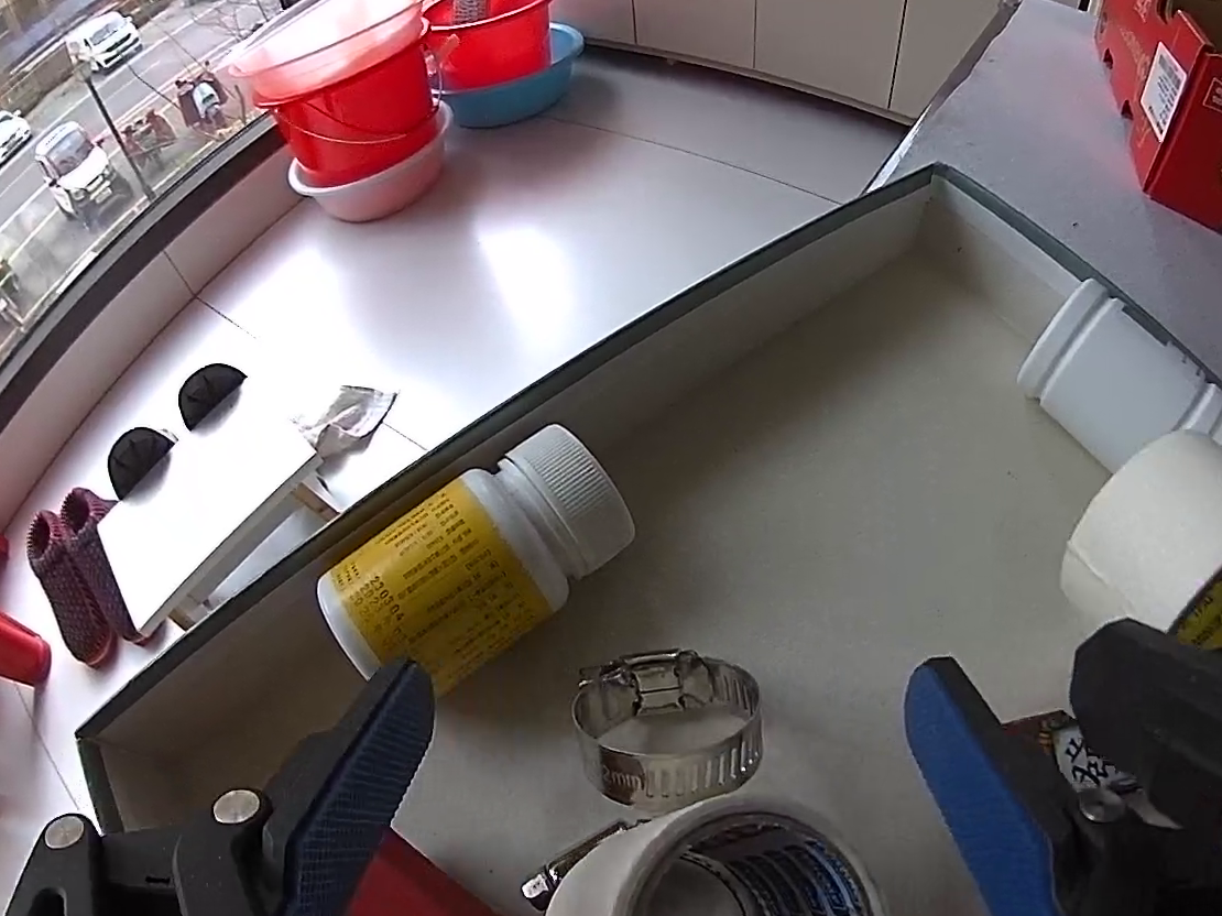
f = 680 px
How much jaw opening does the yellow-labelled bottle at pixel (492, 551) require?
roughly 3.2 centimetres
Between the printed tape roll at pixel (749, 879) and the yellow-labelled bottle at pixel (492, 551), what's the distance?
roughly 8.0 centimetres
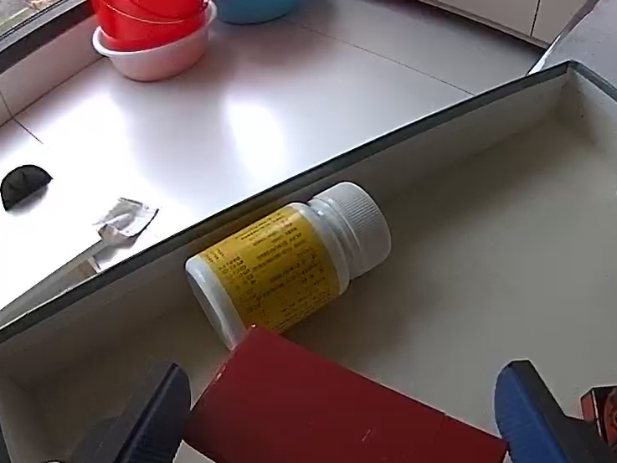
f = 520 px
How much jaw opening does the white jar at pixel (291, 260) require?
roughly 3.3 centimetres
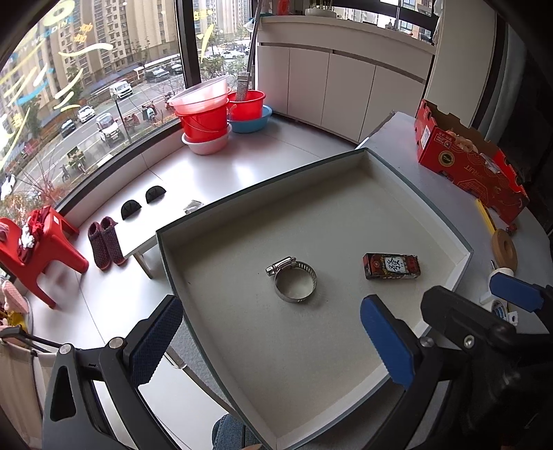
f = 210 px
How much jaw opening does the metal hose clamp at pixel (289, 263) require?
roughly 3.8 centimetres
